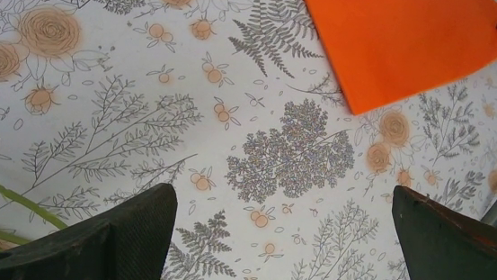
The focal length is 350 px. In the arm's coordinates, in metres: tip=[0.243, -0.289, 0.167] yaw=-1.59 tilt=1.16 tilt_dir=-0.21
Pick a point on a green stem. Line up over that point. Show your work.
Green stem: at (8, 194)
Going straight down, the gripper lands at: (211, 214)
Gap right in the image ≈ -0.141 m
Gap up in the image ≈ 0.010 m
Image right, in the arm's axes = (cos(yaw), sin(yaw)) = (cos(-1.59), sin(-1.59)) = (-0.019, -1.000)
Image up, in the arm's axes = (-sin(yaw), cos(yaw)) = (1.000, -0.019)
Move = gap right × image right + gap up × image up = -0.141 × (-0.019, -1.000) + 0.010 × (1.000, -0.019) = (0.013, 0.141) m
Goal = tip + move = (0.243, -0.289) + (0.013, 0.141) = (0.256, -0.148) m
Distance to move = √(0.013² + 0.141²) = 0.142 m
Already lined up (within 0.02 m)? 0.142 ≥ 0.02, so no
